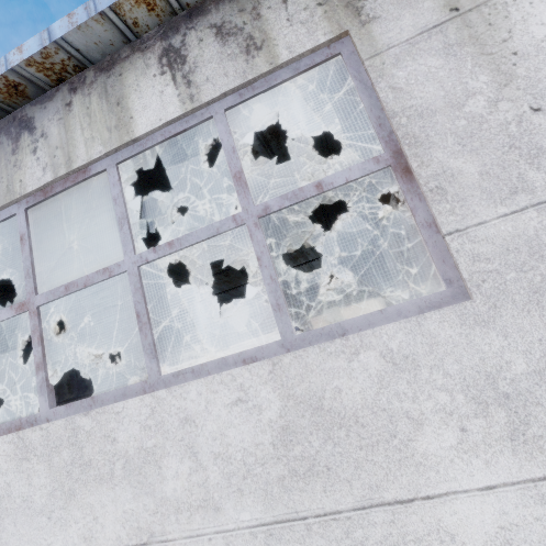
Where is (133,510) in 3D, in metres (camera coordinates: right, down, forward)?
(-1.01, 1.69, 2.54)

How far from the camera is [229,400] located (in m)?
2.47

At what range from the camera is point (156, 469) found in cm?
254

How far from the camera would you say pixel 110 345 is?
66.4 feet

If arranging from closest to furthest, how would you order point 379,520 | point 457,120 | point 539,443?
1. point 539,443
2. point 379,520
3. point 457,120

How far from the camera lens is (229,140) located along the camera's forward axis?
2.78 m

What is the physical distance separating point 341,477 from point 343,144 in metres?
6.55

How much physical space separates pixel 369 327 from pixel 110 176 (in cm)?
252

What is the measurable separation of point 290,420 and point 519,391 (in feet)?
4.27

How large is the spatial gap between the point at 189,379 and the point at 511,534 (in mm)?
2038

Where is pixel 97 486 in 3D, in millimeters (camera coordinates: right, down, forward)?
(-1325, 1593, 2638)

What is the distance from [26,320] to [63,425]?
1319 centimetres

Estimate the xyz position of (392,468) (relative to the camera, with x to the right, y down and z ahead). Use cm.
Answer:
(69, 114, 218)

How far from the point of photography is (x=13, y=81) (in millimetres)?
3043

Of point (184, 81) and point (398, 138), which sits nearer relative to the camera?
point (398, 138)

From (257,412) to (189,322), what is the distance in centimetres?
1854

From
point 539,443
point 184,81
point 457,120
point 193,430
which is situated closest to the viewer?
point 539,443

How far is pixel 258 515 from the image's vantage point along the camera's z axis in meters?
2.33

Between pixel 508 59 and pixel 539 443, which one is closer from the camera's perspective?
pixel 539 443

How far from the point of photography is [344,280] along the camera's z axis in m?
18.4

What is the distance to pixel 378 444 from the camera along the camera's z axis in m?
2.21

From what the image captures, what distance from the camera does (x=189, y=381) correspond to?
2.59 metres

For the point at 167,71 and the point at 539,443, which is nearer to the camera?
the point at 539,443
